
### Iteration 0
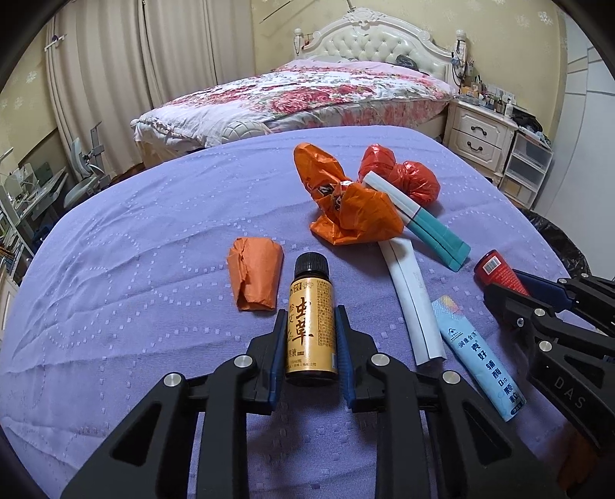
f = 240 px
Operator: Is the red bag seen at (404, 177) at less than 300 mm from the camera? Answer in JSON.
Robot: {"value": true}
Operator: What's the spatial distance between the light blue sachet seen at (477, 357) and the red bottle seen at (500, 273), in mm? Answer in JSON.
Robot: {"value_mm": 59}
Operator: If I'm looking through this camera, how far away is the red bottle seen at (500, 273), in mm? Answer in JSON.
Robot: {"value_mm": 116}

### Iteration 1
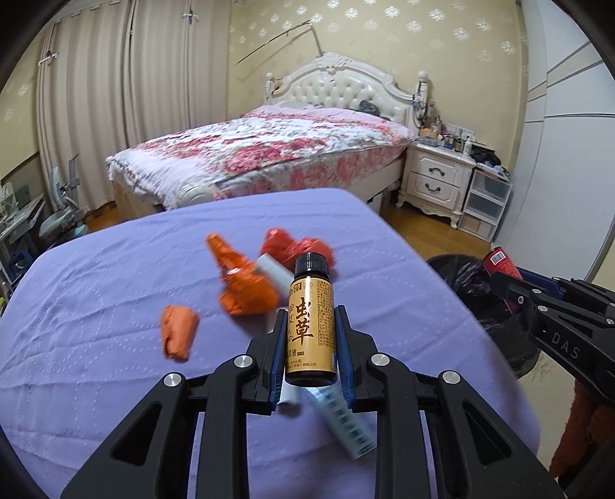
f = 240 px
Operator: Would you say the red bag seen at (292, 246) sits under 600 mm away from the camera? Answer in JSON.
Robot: {"value": true}
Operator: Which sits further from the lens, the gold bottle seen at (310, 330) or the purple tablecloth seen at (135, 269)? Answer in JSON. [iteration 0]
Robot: {"value": "purple tablecloth"}
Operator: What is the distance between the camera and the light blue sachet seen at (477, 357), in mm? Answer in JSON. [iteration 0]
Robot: {"value_mm": 95}
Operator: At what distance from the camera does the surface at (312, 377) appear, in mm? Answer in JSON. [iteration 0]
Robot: {"value_mm": 87}
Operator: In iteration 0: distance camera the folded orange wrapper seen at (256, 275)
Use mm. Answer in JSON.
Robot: {"value_mm": 137}
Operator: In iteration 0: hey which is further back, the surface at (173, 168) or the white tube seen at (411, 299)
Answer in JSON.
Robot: {"value": "surface at (173, 168)"}
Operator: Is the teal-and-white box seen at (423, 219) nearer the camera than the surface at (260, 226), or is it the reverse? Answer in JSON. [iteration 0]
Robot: {"value": "teal-and-white box seen at (423, 219)"}
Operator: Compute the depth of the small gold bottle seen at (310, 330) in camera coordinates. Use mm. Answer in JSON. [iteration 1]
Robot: {"value_mm": 99}
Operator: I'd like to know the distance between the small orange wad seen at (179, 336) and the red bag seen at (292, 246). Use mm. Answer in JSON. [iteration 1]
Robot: {"value_mm": 139}
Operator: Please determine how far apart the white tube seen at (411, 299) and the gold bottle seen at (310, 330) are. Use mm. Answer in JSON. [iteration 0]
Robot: {"value_mm": 60}
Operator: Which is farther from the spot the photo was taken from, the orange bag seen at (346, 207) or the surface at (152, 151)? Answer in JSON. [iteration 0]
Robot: {"value": "surface at (152, 151)"}
